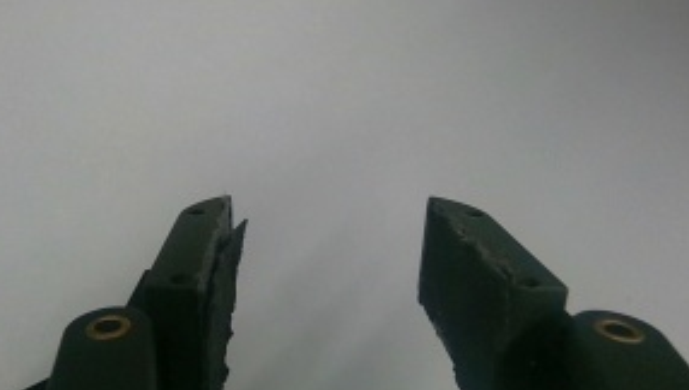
**Question:** Depth-wise, which is further back, pixel (678, 68) or pixel (290, 343)?
**Answer:** pixel (678, 68)

**Question:** Depth-wise, which is further back, pixel (608, 208) or pixel (218, 379)?
**Answer:** pixel (608, 208)

**Question:** how far is pixel (608, 208) from pixel (169, 90) in real life
In inches, please. Roughly is fine.
**Answer:** 7 inches

**Question:** Report the point-to-point distance between pixel (218, 379) and pixel (678, 68). In inches, please. Roughly is fine.
**Answer:** 10 inches

